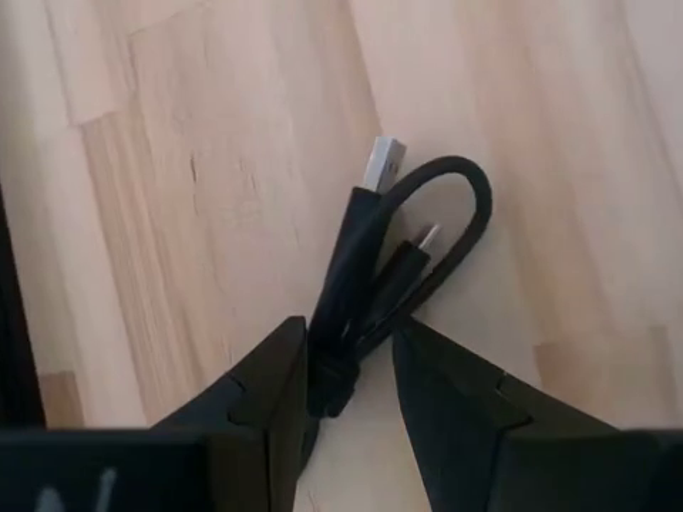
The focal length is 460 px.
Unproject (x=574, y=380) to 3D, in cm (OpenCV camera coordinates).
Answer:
(4.8, 2.6, 9.8)

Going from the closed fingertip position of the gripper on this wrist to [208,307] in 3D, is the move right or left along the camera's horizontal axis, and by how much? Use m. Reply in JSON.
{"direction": "left", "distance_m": 0.037}

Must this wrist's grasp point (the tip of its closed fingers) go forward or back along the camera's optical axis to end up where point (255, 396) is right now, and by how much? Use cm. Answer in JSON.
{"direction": "back", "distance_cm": 4.3}

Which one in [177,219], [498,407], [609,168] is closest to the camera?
[498,407]

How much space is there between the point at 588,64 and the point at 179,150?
3.73 inches

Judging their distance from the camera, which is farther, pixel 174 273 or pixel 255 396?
pixel 174 273

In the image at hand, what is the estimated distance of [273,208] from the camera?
0.112 meters

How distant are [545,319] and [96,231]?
0.115 metres

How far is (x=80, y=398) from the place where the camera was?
127 mm

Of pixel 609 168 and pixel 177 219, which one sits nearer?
pixel 609 168

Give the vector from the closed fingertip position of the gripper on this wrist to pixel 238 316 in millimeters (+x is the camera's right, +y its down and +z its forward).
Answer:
(-29, -5, 5)

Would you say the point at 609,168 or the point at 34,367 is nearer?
the point at 609,168

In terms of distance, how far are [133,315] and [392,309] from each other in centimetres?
7.1

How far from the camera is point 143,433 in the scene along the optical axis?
0.113 ft

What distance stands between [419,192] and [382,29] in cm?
3.9

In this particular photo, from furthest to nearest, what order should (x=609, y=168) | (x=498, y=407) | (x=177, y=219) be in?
(x=177, y=219), (x=609, y=168), (x=498, y=407)

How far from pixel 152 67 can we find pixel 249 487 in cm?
11.1

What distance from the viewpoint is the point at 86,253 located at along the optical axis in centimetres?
12.4

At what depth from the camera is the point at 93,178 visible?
12.4 cm

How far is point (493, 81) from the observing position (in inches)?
3.94

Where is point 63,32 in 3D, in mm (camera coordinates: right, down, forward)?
(-79, -64, 126)

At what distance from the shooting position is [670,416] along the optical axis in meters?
0.094

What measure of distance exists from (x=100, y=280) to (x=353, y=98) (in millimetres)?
84

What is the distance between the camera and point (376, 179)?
0.101m

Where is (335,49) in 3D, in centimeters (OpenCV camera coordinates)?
(-0.2, -4.8, 10.8)

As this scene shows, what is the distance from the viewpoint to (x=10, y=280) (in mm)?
126

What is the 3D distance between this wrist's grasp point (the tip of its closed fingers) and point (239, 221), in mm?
41
